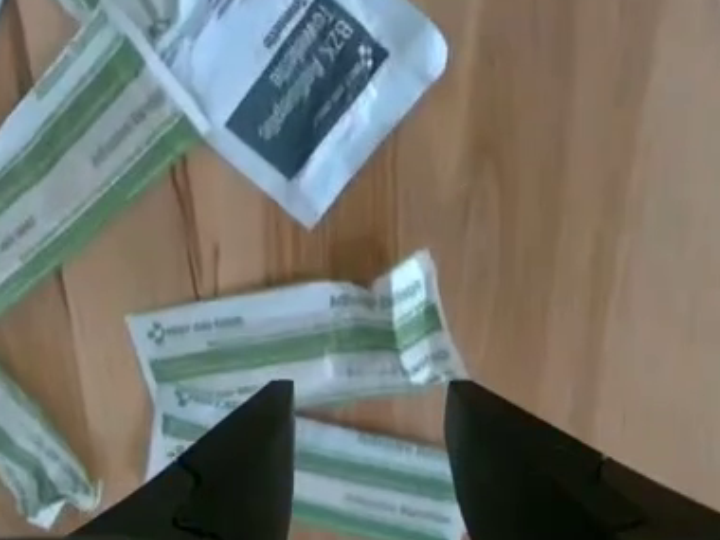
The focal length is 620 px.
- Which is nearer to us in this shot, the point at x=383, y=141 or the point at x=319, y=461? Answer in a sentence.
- The point at x=383, y=141 is nearer.
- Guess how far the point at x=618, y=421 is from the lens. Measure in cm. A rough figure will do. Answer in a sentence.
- The depth is 15 centimetres.
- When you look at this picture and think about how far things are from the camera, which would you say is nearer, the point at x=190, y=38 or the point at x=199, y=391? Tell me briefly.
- Closer: the point at x=190, y=38
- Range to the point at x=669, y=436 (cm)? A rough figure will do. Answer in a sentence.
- It's roughly 15 centimetres from the lens.
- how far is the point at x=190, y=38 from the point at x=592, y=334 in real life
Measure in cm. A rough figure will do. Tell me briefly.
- Roughly 12 centimetres.
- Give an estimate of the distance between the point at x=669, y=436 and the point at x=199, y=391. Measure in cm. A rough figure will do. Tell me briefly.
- Straight line: 12 centimetres.
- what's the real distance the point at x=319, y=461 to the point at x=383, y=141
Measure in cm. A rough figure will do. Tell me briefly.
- 9 centimetres or so.
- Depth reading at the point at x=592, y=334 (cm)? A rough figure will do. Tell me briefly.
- 15 centimetres, roughly.
